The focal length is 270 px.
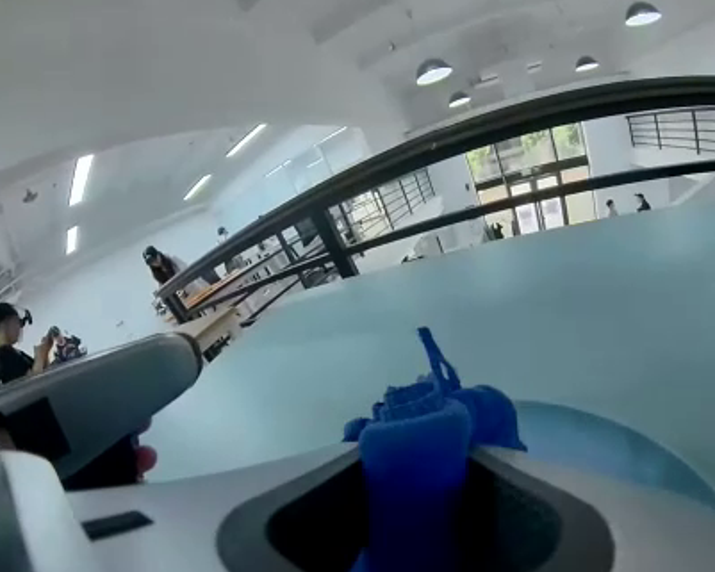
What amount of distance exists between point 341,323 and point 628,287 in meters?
0.428

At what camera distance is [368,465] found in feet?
0.252

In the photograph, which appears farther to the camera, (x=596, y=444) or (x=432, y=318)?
(x=432, y=318)

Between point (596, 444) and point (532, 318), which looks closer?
point (596, 444)

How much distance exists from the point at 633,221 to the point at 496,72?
6832 mm

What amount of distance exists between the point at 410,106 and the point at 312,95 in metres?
3.319

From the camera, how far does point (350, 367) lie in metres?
0.331

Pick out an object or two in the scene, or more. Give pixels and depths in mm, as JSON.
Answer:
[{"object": "cloth", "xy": [418, 487], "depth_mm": 71}, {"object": "dark railing", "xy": [596, 111], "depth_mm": 411}, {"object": "plate", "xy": [637, 462], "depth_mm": 73}]

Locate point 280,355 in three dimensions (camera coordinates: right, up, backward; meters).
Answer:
(-0.136, -0.119, -0.461)

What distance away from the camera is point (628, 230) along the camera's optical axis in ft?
0.980

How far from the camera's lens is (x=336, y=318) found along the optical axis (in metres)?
0.501

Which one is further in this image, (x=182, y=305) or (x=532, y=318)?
(x=182, y=305)

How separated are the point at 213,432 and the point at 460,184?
7345 millimetres

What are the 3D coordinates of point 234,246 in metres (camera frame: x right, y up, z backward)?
(-0.541, 0.173, -1.166)

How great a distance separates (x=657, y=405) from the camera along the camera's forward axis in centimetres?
10.0

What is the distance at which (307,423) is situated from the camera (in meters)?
0.271

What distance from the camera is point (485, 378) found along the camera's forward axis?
0.695 ft

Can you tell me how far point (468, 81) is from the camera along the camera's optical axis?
5.002 m
